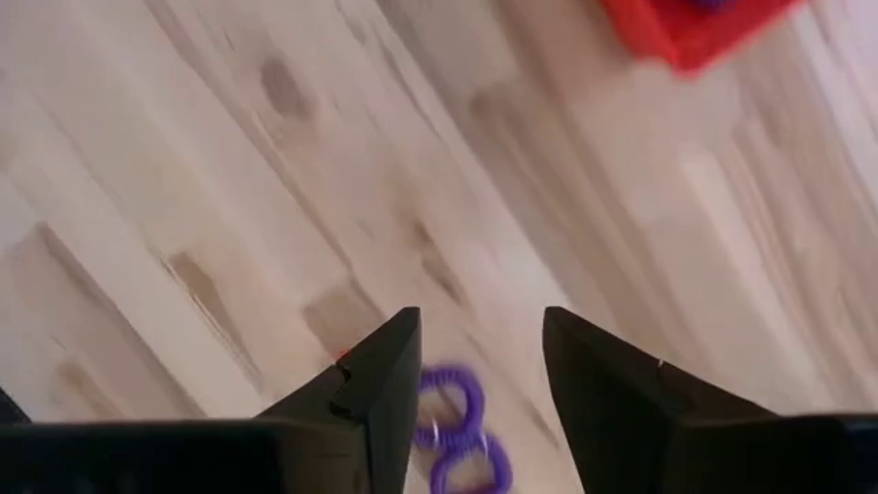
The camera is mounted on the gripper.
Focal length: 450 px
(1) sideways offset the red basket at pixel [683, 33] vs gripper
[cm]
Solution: 8.1 centimeters to the right
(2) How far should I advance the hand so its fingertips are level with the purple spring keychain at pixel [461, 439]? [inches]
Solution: 4.4 inches
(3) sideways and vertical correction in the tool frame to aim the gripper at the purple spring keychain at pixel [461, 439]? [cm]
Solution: 0.1 centimeters to the left, 14.3 centimeters down
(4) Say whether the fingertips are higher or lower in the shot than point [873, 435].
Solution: higher
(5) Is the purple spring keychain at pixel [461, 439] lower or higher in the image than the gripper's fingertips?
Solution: lower
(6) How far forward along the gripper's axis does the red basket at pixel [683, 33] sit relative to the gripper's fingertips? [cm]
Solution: 9.3 centimeters
